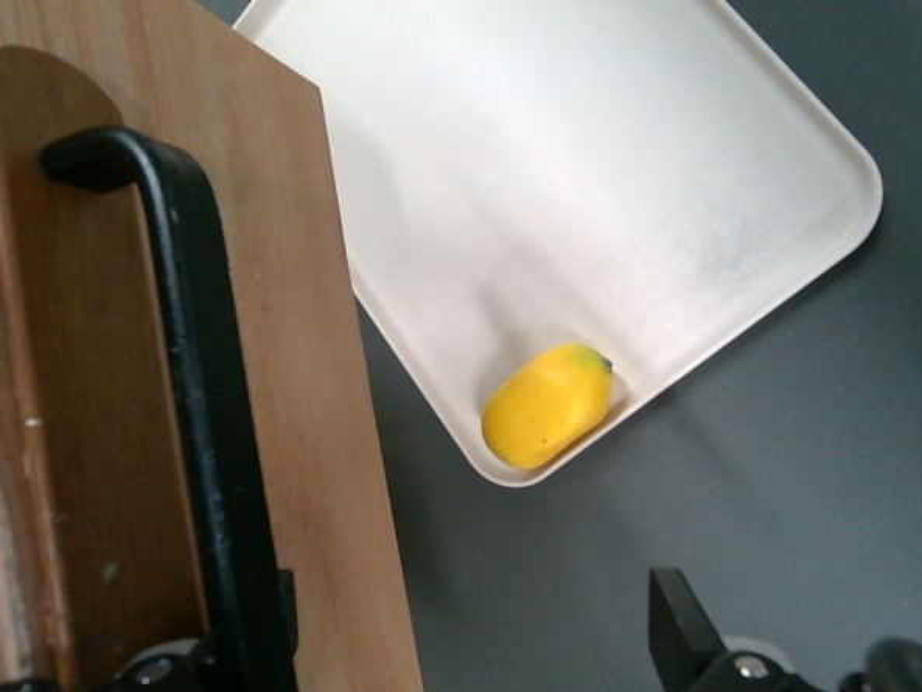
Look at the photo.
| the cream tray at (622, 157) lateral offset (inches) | right by 2.9 |
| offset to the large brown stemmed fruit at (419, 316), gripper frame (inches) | Can't see any large brown stemmed fruit |
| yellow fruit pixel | (543, 409) |
